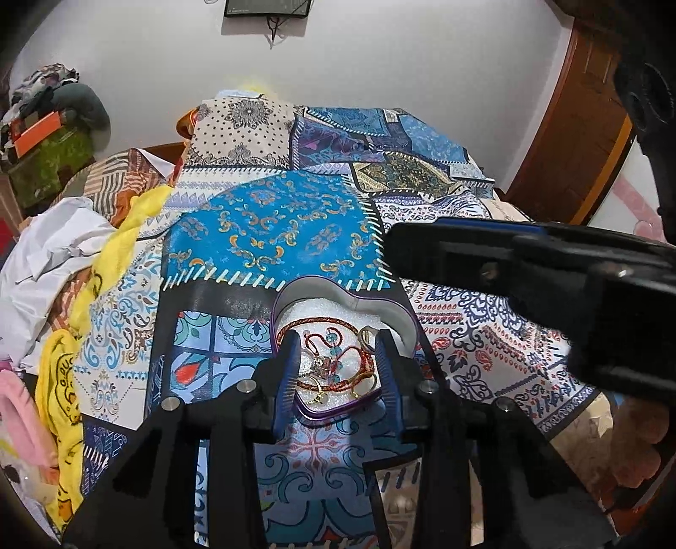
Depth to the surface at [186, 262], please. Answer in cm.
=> 19.7
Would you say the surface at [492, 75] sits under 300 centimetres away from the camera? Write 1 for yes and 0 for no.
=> 1
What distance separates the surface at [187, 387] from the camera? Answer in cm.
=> 14.2
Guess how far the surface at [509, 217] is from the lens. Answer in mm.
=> 376
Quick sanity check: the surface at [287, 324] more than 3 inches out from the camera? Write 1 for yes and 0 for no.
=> 1
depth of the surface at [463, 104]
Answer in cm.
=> 131.3
